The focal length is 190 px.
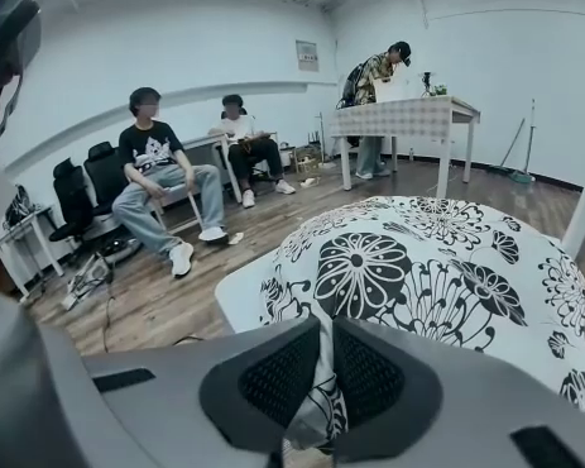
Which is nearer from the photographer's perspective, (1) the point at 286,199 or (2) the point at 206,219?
(2) the point at 206,219

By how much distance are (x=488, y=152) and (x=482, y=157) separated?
0.366 feet

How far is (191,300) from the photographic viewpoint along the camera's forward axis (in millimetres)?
873

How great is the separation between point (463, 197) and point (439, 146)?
1.56 m

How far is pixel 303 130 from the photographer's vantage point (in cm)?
308.6

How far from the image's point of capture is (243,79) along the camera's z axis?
2236 millimetres

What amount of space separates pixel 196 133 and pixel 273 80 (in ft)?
4.59

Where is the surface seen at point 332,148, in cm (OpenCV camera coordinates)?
(77.1, -171.3, 350.3)

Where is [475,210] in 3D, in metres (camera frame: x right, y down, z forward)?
(0.268, -0.031, 0.199)

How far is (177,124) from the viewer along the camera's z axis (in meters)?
2.15

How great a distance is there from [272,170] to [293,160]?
1.26 meters

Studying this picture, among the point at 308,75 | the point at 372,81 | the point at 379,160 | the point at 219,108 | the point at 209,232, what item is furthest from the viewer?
the point at 308,75

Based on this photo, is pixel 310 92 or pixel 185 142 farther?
pixel 310 92

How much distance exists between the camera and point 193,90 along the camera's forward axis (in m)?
2.06

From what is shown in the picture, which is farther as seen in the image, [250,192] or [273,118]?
[273,118]

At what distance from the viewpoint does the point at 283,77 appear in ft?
8.12

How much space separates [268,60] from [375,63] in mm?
1792

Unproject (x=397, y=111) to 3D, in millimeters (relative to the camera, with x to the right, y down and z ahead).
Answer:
(664, -809, 974)

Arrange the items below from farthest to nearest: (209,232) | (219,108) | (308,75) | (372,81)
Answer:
(308,75) → (219,108) → (372,81) → (209,232)

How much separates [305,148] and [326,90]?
1272mm

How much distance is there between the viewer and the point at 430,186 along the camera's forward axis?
1.48 meters

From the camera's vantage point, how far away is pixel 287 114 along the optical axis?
9.272ft

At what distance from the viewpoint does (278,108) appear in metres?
2.72
